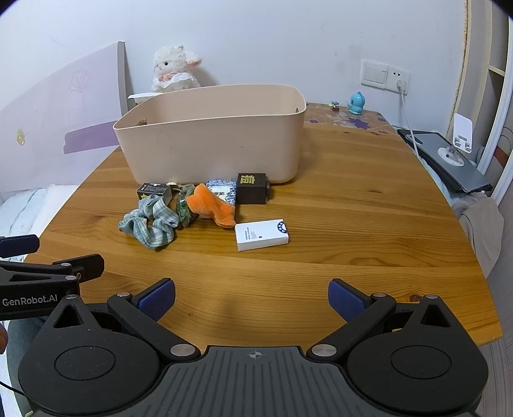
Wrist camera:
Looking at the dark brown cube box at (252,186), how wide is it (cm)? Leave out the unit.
4.4
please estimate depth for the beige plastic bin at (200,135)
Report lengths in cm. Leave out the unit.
28.9
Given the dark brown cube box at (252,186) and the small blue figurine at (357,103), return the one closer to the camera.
dark brown cube box
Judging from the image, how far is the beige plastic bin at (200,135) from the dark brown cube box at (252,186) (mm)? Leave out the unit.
96
